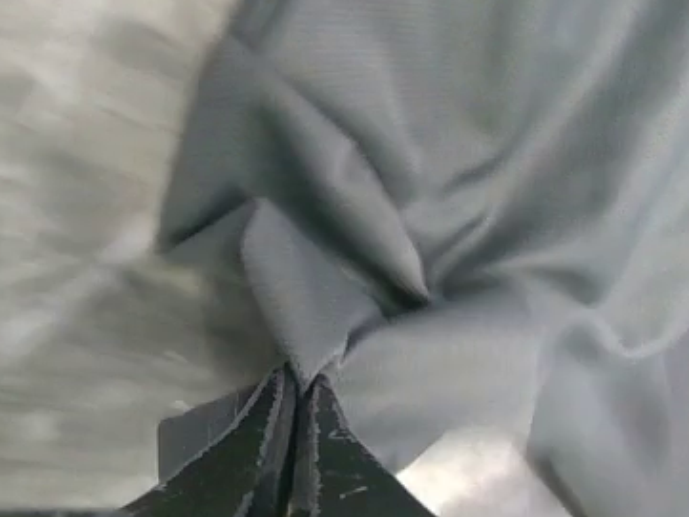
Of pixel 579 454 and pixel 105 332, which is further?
pixel 579 454

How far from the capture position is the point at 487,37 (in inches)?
7.60

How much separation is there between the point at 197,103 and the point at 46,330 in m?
0.059

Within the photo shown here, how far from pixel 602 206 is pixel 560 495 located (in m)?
0.135

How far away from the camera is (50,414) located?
0.169 metres

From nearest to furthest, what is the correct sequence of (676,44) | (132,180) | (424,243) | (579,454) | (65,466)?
(132,180), (65,466), (424,243), (676,44), (579,454)

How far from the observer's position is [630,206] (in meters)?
0.241

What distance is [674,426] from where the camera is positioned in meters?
0.325

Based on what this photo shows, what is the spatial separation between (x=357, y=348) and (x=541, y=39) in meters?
0.095

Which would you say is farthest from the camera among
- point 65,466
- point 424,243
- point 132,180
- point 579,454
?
point 579,454

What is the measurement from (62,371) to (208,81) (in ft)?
0.237

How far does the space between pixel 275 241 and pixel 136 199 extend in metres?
0.033

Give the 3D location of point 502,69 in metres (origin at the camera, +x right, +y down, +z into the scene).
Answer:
(0.042, -0.049, 0.199)

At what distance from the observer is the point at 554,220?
229mm

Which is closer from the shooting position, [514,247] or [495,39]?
[495,39]

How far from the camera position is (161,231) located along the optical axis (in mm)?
164

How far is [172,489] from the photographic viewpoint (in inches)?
3.35

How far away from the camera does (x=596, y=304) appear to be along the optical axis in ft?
0.839

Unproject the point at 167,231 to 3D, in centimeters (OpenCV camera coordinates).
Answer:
(-3.9, -0.6, 16.5)

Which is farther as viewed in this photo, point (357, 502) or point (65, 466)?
point (65, 466)

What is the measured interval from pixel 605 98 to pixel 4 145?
16.6 centimetres

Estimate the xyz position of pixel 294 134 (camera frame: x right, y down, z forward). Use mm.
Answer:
(-11, -28, 169)

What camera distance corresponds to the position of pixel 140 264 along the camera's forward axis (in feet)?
0.541
